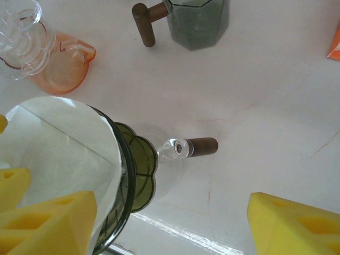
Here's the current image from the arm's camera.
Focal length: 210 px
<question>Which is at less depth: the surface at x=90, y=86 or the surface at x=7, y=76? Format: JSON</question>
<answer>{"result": "surface at x=7, y=76"}</answer>
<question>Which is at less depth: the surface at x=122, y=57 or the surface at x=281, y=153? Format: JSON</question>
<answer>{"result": "surface at x=281, y=153"}</answer>
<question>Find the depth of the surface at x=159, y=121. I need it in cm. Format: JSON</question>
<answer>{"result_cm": 32.2}</answer>
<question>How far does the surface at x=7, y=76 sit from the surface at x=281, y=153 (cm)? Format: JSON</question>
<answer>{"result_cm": 38.0}</answer>
